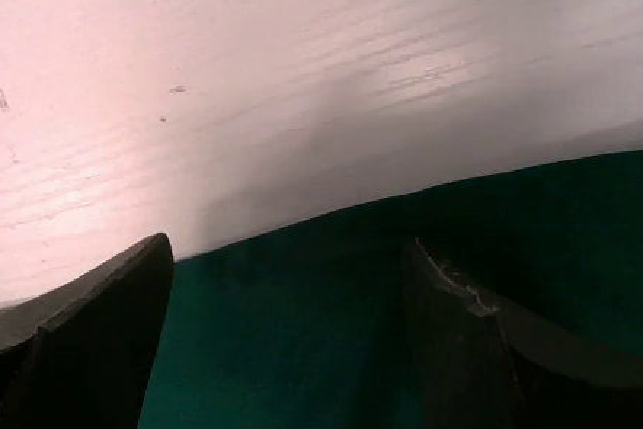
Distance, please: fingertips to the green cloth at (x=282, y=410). approximately 2.2 inches
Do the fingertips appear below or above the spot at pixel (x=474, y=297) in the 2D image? above
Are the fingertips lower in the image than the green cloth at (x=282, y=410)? no
